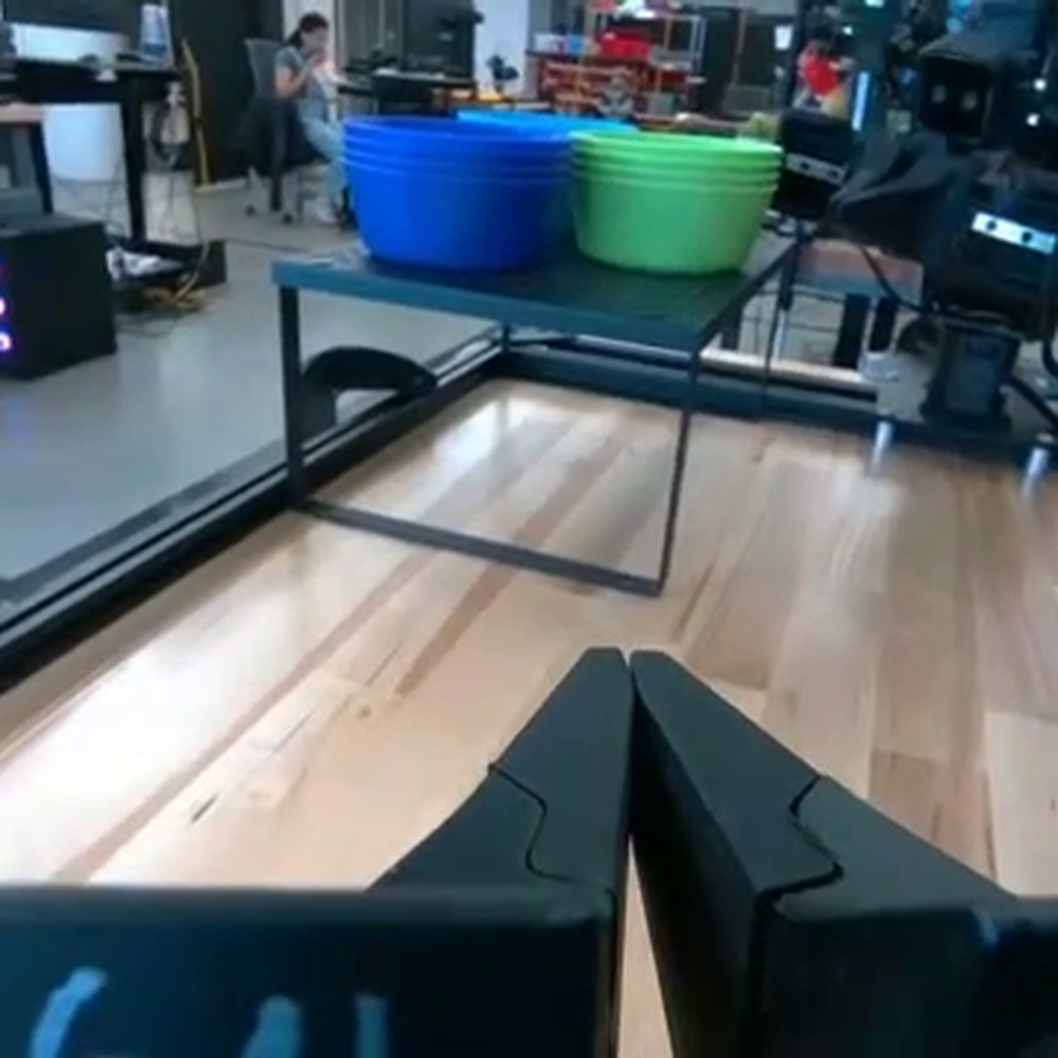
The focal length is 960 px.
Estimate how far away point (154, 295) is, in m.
3.510
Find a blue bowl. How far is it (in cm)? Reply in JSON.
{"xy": [451, 221], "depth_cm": 45.0}
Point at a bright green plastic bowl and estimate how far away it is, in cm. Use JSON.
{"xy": [674, 230], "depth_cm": 49.1}
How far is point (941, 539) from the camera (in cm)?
55.8
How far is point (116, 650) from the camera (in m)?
0.399
